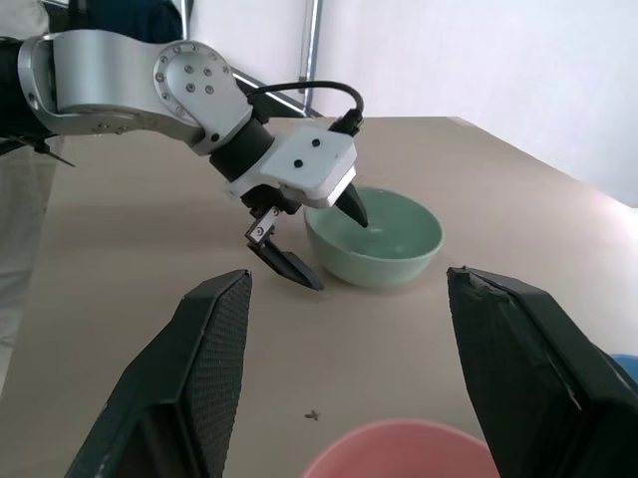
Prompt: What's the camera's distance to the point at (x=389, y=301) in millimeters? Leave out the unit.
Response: 349

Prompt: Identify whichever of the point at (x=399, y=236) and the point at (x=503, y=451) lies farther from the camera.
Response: point at (x=399, y=236)

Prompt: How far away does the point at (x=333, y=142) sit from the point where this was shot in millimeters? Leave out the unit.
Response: 271

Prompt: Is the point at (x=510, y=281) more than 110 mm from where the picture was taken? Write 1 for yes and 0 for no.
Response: 0

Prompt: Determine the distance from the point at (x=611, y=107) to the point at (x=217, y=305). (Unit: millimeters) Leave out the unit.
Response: 1031

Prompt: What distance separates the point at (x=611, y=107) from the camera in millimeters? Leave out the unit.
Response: 823

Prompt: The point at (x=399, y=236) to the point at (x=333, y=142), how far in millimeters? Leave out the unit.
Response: 175

